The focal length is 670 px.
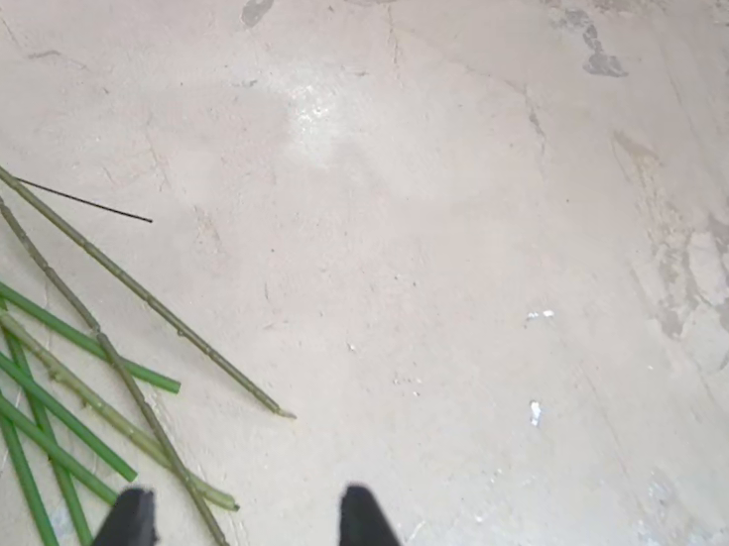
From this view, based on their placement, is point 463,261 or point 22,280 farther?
point 463,261

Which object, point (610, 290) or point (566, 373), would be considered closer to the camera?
point (566, 373)

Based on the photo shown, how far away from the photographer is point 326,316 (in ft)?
1.134

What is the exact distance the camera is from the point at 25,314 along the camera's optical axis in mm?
294

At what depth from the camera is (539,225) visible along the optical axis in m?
0.410

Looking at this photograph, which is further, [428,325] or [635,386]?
[635,386]

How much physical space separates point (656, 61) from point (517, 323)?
23.6 centimetres

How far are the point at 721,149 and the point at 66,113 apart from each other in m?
0.421

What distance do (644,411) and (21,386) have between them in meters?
0.309

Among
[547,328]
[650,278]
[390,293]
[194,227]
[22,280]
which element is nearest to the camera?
[22,280]

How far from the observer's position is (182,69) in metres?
0.363

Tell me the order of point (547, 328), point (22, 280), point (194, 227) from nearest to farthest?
point (22, 280) < point (194, 227) < point (547, 328)

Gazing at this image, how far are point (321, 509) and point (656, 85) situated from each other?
353 millimetres

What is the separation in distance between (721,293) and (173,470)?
1.074ft

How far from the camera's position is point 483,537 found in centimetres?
33.8

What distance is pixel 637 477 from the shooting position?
376mm

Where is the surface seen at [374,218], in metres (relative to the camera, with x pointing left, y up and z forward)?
(-0.003, 0.030, 0.374)

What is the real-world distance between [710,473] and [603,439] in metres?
0.058

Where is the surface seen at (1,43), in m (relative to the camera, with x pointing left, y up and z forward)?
(0.201, 0.118, 0.330)

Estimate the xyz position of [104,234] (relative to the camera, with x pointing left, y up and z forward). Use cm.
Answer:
(13.0, 1.8, 31.8)

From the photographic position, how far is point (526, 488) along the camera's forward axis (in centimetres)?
35.4

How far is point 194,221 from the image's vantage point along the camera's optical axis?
337mm

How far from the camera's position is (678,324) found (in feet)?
1.372
